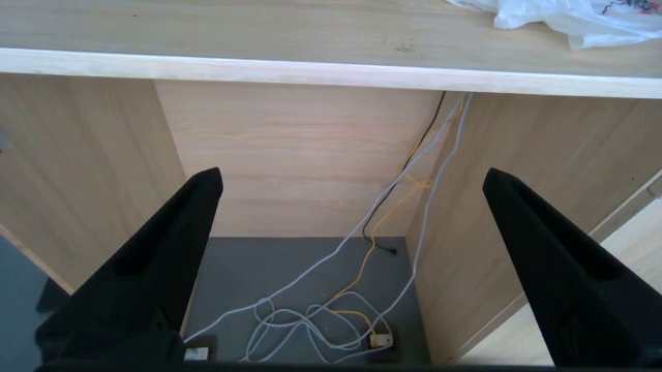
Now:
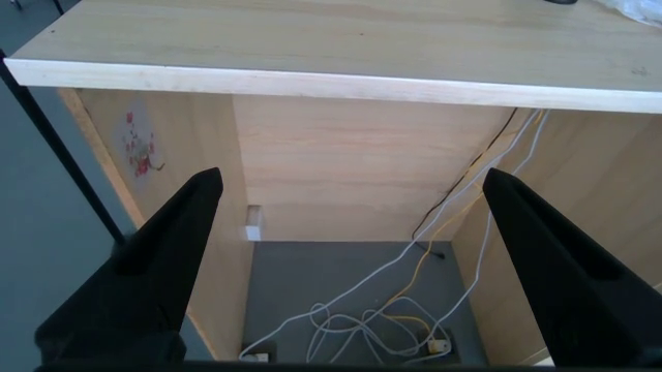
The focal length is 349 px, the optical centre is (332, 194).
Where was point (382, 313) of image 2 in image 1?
[326, 308]
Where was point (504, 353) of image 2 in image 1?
[441, 347]
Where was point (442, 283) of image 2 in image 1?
[391, 278]
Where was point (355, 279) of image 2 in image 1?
[303, 274]
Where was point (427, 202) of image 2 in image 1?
[372, 196]
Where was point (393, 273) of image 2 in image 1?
[342, 268]
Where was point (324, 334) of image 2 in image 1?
[266, 328]
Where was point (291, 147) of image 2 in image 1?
[223, 141]
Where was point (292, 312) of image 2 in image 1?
[236, 305]
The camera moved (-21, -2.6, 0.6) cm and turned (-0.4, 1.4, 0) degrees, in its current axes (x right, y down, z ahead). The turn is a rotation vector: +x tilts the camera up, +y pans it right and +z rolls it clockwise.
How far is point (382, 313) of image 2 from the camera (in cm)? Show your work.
Same point in image 1: (326, 308)
Lens distortion: small
Without the rotation = (326, 308) rotated by (0.4, -1.4, 0) degrees = (317, 305)
Disparity in x = 317 − 382 = -65 px
Pixels from centre = 317 − 332 = -15 px
Depth = (focal length × move right − pixels from centre × move ahead) / disparity = (349 × (-21) − (-15) × 0.6) / (-65) = (-7329 − (-9)) / (-65) = -7320 / (-65) = 112.6 cm
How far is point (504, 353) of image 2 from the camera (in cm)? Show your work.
Same point in image 1: (441, 347)
Lens distortion: small
Without the rotation = (441, 347) rotated by (0.4, -1.4, 0) degrees = (431, 343)
Disparity in x = 431 − 504 = -73 px
Pixels from centre = 431 − 332 = 99 px
Depth = (focal length × move right − pixels from centre × move ahead) / disparity = (349 × (-21) − 99 × 0.6) / (-73) = (-7329 − 59.4) / (-73) = -7388.4 / (-73) = 101.2 cm
